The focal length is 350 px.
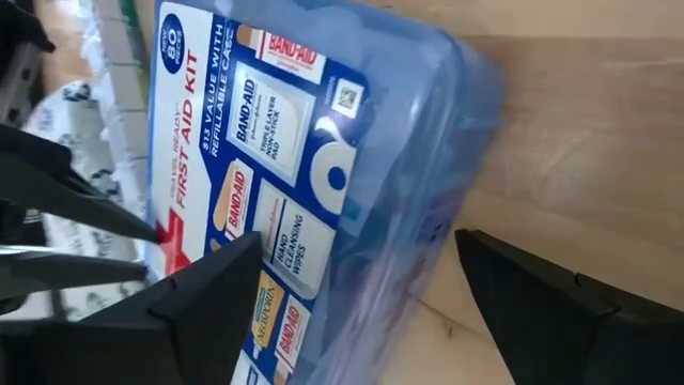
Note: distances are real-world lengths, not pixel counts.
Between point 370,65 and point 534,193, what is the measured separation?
5.5 cm

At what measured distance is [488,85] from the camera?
0.290ft

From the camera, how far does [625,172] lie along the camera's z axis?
0.262 ft

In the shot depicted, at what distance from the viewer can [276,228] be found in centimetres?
10.5

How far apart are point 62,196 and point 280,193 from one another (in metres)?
0.125

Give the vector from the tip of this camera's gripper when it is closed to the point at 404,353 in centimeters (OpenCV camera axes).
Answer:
(1.3, 4.1, 2.0)

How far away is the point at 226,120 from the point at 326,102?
4.4 centimetres

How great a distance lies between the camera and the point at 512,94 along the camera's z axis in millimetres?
92

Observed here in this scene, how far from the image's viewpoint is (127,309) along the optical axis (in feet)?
0.196

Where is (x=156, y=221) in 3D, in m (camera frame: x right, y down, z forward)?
(-0.087, 0.013, 0.163)

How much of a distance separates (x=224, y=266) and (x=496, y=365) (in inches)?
3.48

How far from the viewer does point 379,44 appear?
8.0 cm

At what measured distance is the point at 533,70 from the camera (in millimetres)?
88

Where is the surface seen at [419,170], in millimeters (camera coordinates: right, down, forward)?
(18, -5, 82)

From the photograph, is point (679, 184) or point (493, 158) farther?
point (493, 158)

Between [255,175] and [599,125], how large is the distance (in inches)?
3.64

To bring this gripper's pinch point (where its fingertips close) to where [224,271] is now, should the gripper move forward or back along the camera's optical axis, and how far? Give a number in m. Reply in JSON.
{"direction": "back", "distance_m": 0.033}

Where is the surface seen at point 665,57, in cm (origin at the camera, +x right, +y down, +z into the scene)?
(6.8, -2.9, 7.2)

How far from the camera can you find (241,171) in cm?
11.3

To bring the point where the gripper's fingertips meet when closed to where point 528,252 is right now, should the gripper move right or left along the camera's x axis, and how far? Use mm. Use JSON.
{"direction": "right", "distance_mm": 37}

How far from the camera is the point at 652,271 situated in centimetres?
8.0

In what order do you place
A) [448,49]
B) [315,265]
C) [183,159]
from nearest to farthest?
[448,49]
[315,265]
[183,159]

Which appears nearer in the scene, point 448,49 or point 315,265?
point 448,49

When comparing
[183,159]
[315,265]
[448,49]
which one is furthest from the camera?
[183,159]

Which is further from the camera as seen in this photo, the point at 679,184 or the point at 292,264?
the point at 292,264

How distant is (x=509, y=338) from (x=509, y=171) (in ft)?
0.143

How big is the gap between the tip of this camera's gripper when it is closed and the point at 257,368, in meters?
0.060
